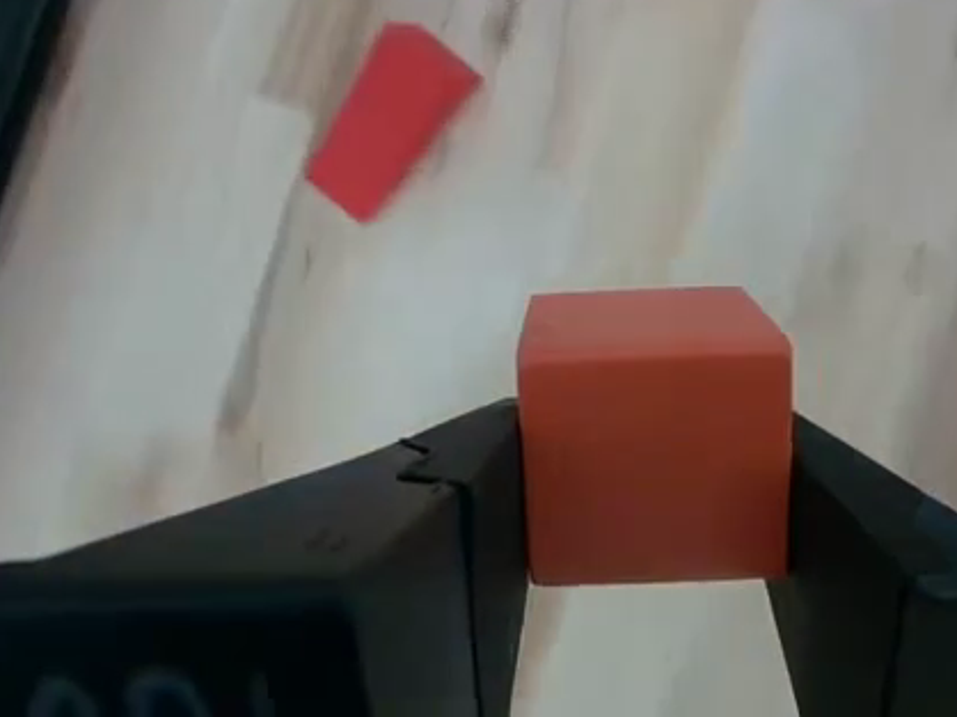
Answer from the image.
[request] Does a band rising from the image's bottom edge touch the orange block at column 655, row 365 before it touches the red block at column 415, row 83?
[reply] Yes.
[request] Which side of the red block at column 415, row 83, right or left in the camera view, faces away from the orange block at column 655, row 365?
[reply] Left.
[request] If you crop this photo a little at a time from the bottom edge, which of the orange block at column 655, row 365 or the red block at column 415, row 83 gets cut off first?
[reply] The orange block.
